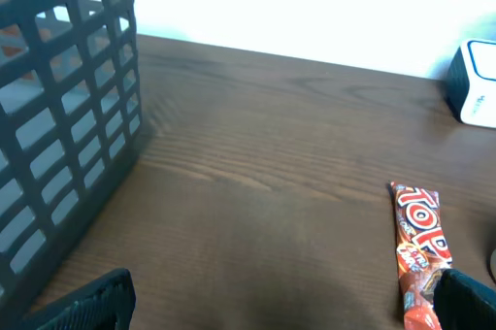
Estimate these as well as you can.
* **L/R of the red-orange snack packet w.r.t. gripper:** right
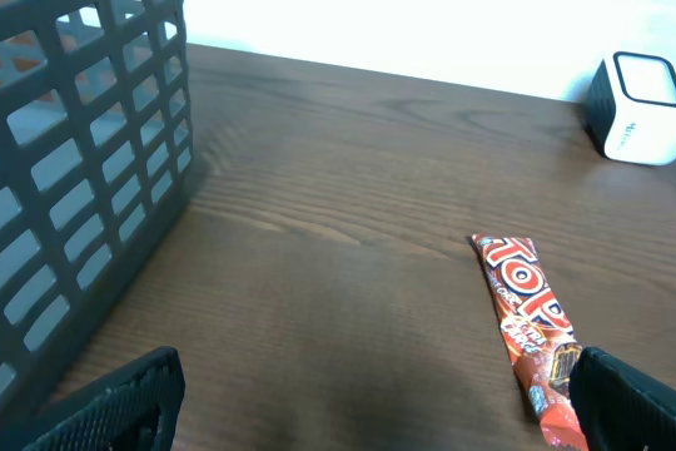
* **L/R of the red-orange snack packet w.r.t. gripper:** right
